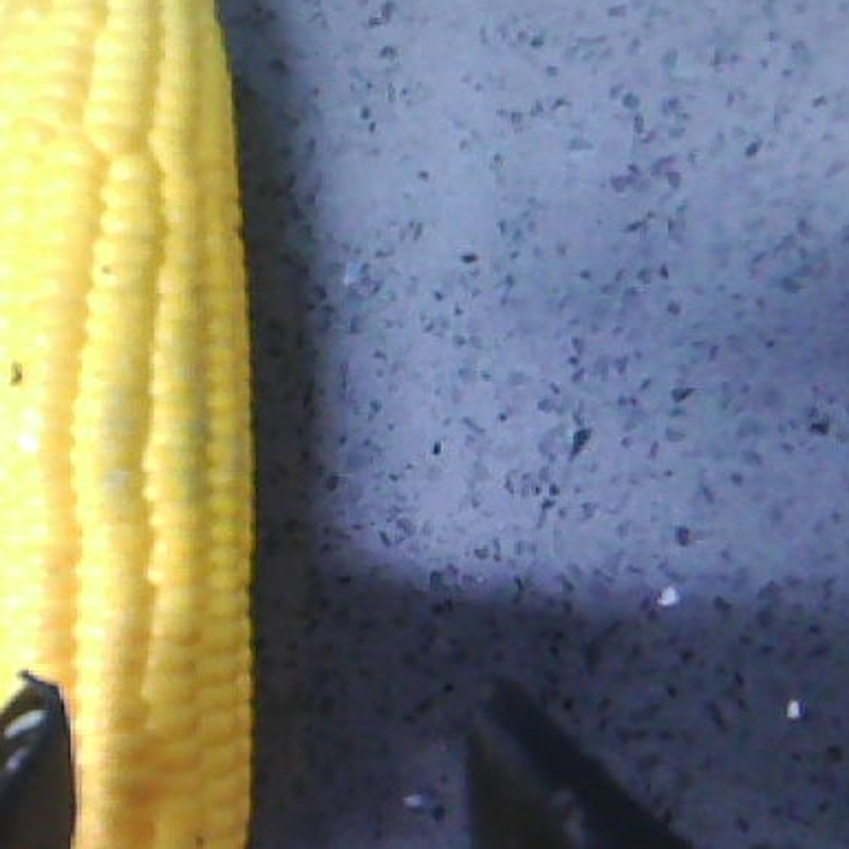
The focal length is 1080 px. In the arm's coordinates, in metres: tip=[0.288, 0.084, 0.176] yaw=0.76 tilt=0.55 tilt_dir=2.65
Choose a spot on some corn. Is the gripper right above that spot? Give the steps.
Corn: at (82, 563)
Going straight down, the gripper lands at: (340, 719)
Gap right in the picture ≈ -0.025 m
Gap up in the picture ≈ 0.023 m
Picture right, in the arm's axes = (cos(yaw), sin(yaw)) = (cos(0.76), sin(0.76)) = (0.725, 0.689)
Picture up, in the arm's axes = (-sin(yaw), cos(yaw)) = (-0.689, 0.725)
Move = gap right × picture right + gap up × picture up = -0.025 × (0.725, 0.689) + 0.023 × (-0.689, 0.725) = (-0.034, -0.001) m
New position = tip + move = (0.288, 0.084) + (-0.034, -0.001) = (0.254, 0.083) m
Length of the move = √((-0.034)² + (-0.001)²) = 0.034 m
Lined up (within 0.02 m)? 0.034 ≥ 0.02, so no
